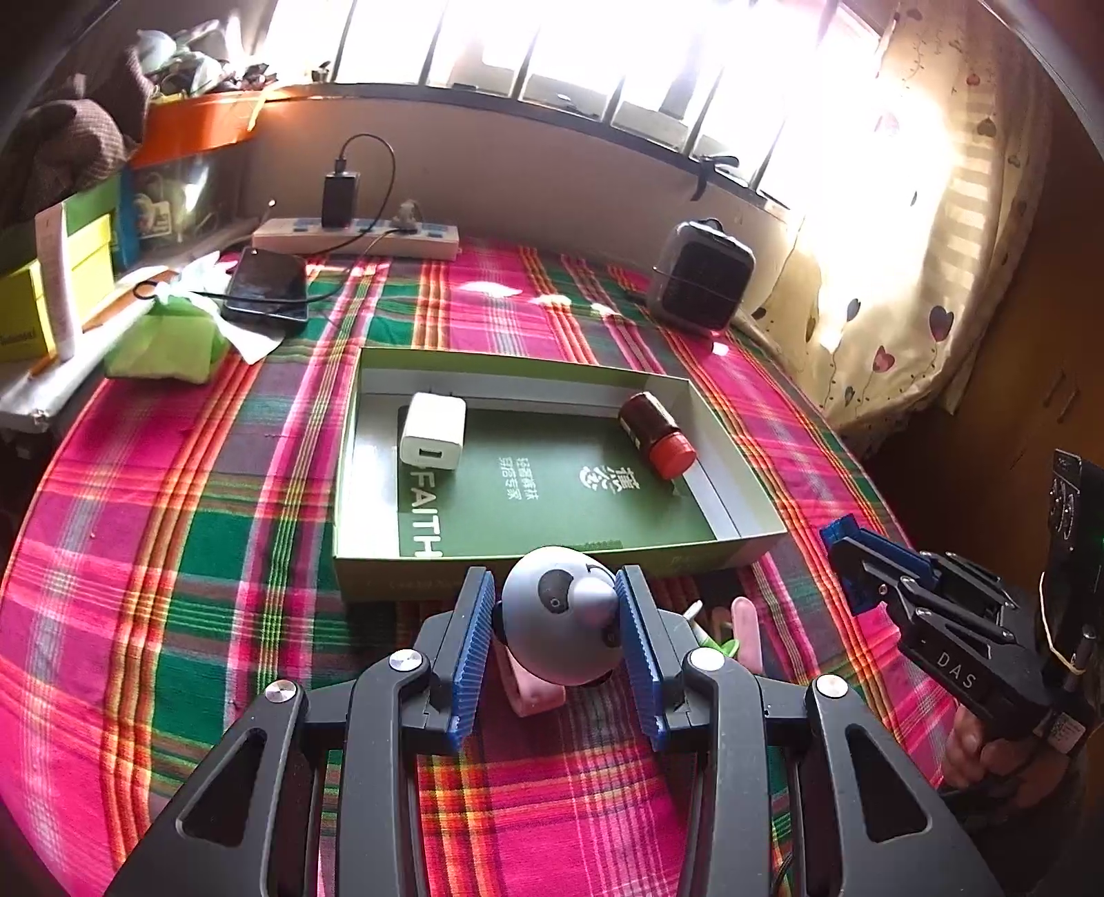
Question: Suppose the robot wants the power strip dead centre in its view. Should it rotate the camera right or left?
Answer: left

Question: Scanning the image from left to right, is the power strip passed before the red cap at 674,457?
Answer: yes

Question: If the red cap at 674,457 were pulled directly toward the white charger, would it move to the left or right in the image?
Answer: left

